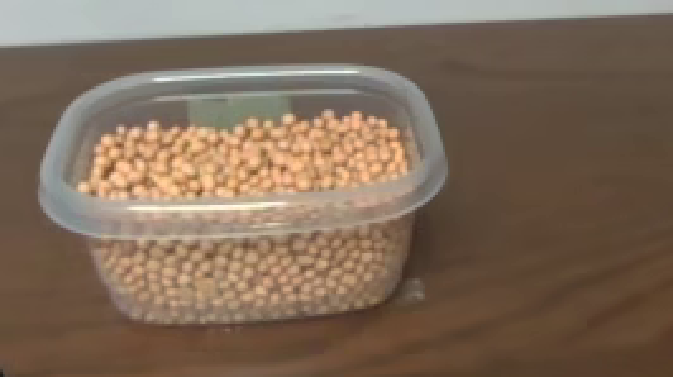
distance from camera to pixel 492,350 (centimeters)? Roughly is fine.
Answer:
33 centimeters
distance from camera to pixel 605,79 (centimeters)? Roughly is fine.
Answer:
54 centimeters
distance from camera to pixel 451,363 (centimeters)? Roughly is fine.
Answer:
33 centimeters
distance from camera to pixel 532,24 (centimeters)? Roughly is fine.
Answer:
62 centimeters
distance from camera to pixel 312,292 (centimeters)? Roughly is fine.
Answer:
34 centimeters
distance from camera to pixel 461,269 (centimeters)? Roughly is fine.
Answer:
38 centimeters
